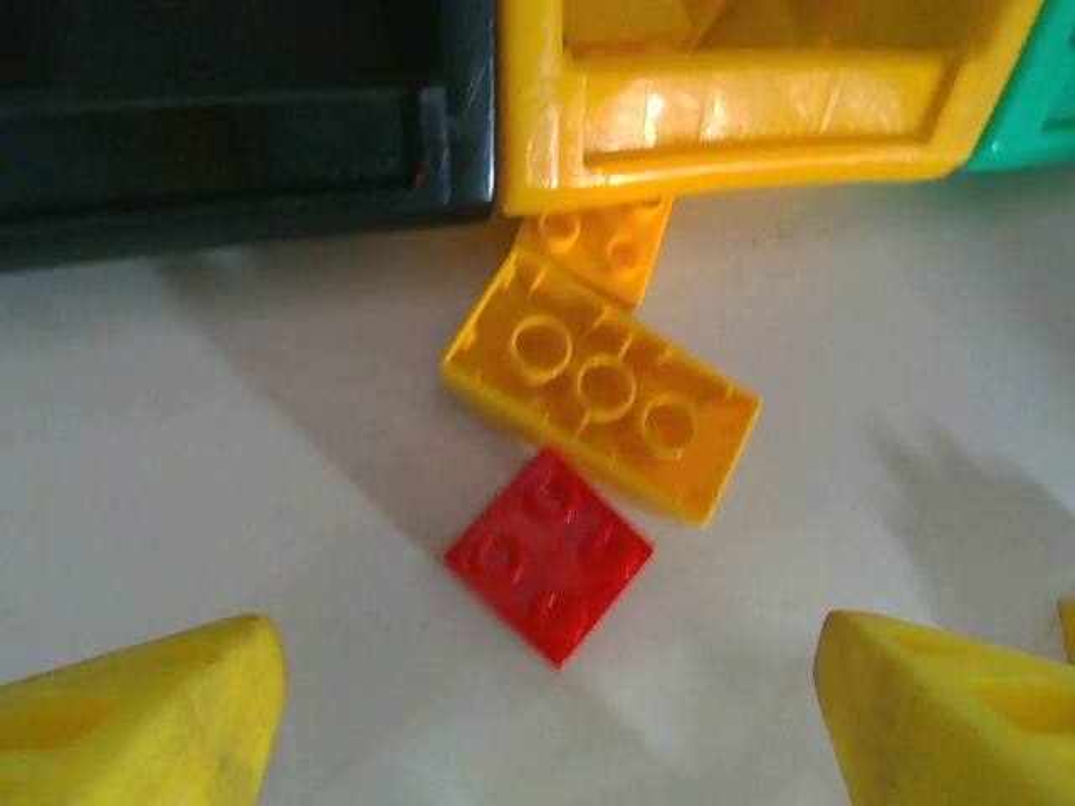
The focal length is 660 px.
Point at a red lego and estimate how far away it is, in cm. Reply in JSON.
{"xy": [546, 554], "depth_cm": 12.8}
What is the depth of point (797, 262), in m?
0.182
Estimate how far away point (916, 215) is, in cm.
19.6
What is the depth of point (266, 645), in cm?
9.0
